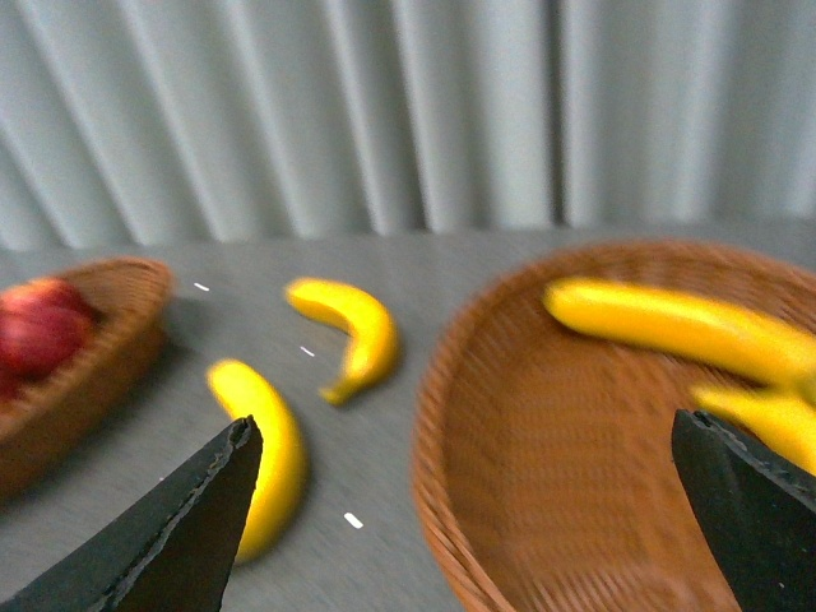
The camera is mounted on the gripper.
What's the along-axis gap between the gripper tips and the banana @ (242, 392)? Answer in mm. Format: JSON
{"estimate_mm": 213}
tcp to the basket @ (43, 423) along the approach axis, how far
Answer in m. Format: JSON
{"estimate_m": 0.198}
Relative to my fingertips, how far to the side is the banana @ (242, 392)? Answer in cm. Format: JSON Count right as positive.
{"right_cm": -12.9}
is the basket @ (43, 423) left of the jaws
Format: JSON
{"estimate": true}
